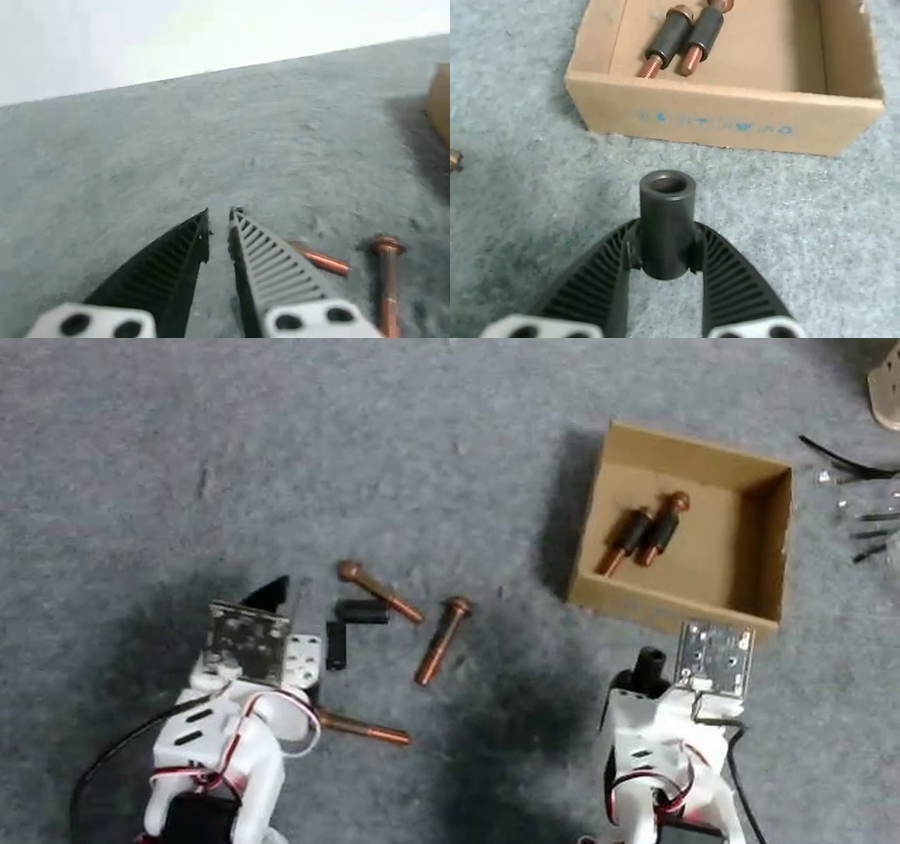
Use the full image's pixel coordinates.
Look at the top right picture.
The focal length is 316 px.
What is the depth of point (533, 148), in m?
0.191
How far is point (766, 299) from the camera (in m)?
0.084
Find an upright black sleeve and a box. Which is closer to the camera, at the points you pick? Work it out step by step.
Upright black sleeve: pixel (666, 211), depth ≈ 10.3 cm
Box: pixel (725, 117), depth ≈ 16.3 cm
Comparison: 10.3 < 16.3
Closer: upright black sleeve
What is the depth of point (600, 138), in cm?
19.4
